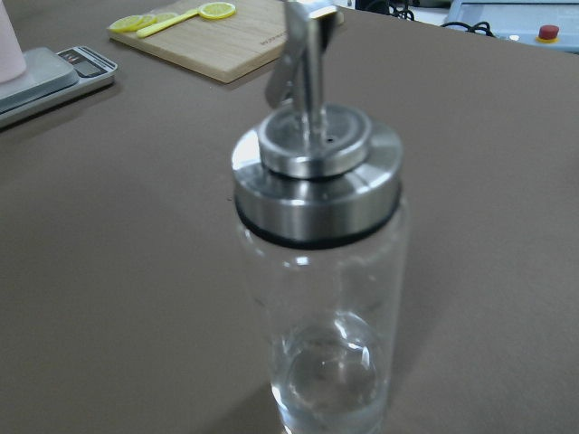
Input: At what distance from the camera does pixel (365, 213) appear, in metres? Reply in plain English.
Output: The depth of pixel (365, 213) is 0.120 m.
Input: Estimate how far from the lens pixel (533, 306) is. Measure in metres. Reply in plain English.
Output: Pixel (533, 306) sits 0.262 m from the camera.
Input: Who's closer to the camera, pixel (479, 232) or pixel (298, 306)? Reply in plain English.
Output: In this photo, of pixel (479, 232) and pixel (298, 306), the one closer to the camera is pixel (298, 306).
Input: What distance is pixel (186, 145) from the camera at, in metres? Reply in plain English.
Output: The depth of pixel (186, 145) is 0.444 m.
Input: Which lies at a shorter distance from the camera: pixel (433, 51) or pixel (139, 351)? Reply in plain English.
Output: Of pixel (433, 51) and pixel (139, 351), the shallower in depth is pixel (139, 351).
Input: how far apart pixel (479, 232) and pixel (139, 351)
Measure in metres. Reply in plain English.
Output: Between pixel (479, 232) and pixel (139, 351), the distance is 0.253 m.
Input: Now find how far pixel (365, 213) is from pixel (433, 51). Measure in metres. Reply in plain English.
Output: Measured point to point, pixel (433, 51) and pixel (365, 213) are 0.503 m apart.
